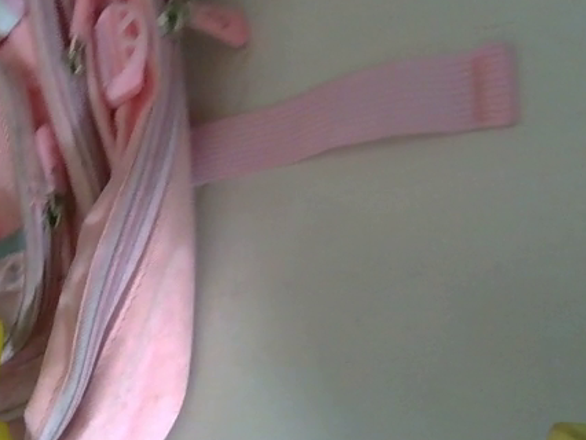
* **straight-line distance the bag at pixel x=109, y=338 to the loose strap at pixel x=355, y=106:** 12.6 centimeters
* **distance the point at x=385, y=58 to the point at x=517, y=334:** 10.4 centimeters
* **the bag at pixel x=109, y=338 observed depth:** 19.8 centimeters
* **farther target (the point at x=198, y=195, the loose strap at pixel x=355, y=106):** the point at x=198, y=195
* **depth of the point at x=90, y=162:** 22.5 centimeters
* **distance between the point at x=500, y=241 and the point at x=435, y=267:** 2.3 centimeters
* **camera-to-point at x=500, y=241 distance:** 17.3 centimeters
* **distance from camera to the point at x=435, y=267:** 18.5 centimeters
